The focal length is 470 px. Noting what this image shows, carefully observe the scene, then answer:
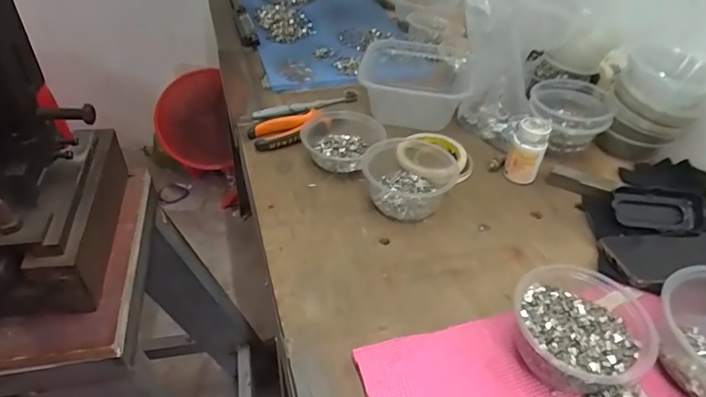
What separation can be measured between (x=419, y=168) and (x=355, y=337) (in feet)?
0.920

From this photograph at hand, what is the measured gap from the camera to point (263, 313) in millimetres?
1235

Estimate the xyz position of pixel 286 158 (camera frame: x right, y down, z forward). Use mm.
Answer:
(-94, -56, 670)

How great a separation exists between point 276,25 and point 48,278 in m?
0.693

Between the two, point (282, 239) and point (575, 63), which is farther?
point (575, 63)

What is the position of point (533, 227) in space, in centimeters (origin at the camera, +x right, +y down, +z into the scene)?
(22.5, 3.6, 59.3)

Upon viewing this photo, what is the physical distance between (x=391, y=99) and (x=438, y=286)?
30.7 cm

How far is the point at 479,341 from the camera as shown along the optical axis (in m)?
0.452

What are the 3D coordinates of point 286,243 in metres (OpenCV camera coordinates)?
(-0.076, 0.051, 0.545)

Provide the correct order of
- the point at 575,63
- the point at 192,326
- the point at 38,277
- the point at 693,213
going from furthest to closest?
the point at 192,326
the point at 575,63
the point at 693,213
the point at 38,277

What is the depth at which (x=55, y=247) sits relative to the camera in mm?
460

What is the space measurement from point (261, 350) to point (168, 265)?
0.480 m

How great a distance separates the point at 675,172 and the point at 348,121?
0.473 meters

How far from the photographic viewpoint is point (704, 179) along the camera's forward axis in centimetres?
63.0

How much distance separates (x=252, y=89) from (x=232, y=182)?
891 mm

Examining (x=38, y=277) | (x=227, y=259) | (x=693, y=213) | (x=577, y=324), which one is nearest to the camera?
(x=577, y=324)

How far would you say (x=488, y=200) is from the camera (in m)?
0.624

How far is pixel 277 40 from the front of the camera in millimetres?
913

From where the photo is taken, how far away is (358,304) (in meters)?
0.492

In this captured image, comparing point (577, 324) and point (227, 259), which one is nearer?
point (577, 324)

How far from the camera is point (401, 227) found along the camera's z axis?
574 millimetres

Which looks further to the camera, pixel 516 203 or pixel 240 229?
pixel 240 229

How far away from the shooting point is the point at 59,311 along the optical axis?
0.499 m
